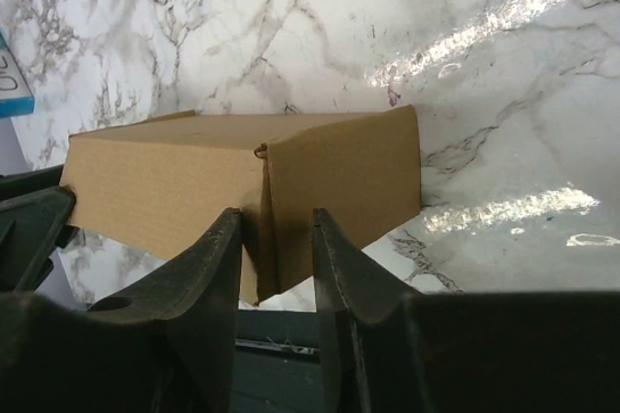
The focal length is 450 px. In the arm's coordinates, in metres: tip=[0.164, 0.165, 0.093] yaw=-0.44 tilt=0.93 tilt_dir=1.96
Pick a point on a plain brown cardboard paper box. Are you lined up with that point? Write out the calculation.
Plain brown cardboard paper box: pixel (151, 182)
Where the gripper would land if it went straight down: (279, 220)
Error right in the image ~ -0.070 m
Error up in the image ~ -0.002 m
Image right, in the arm's axes = (cos(yaw), sin(yaw)) = (cos(-0.44), sin(-0.44)) = (0.905, -0.426)
Image up, in the arm's axes = (-sin(yaw), cos(yaw)) = (0.426, 0.905)
Move = error right * image right + error up * image up = -0.070 * (0.905, -0.426) + (-0.002) * (0.426, 0.905) = (-0.064, 0.028) m
Goal = tip + move = (0.164, 0.165) + (-0.064, 0.028) = (0.100, 0.193) m
Distance to move = sqrt((-0.064)**2 + 0.028**2) = 0.070 m
Lined up (within 0.02 m)? 0.070 >= 0.02, so no
